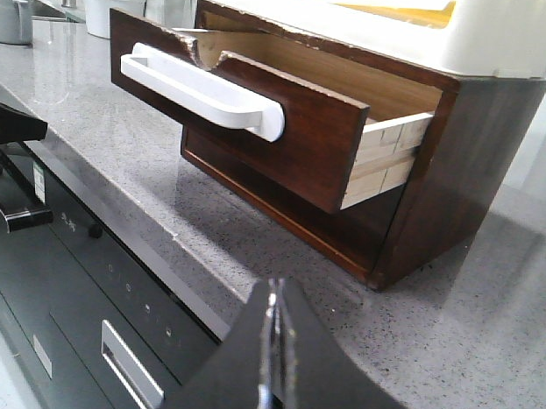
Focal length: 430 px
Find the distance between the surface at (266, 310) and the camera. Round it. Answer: about 4 in
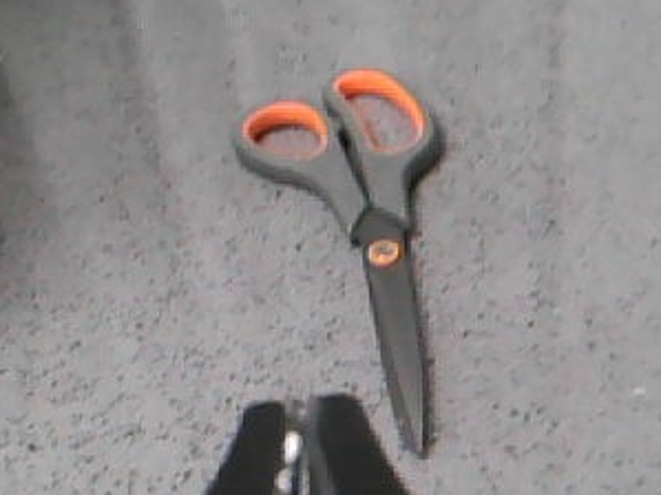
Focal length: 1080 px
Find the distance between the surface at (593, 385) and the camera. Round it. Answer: about 13 in
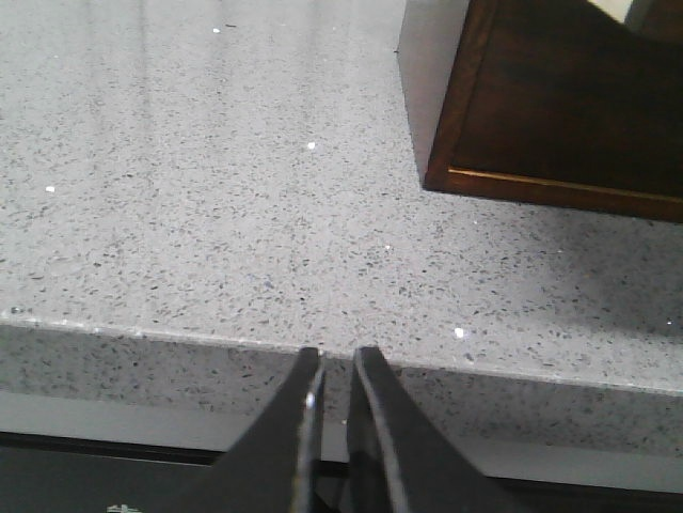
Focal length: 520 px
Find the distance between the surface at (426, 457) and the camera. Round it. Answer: about 3 in
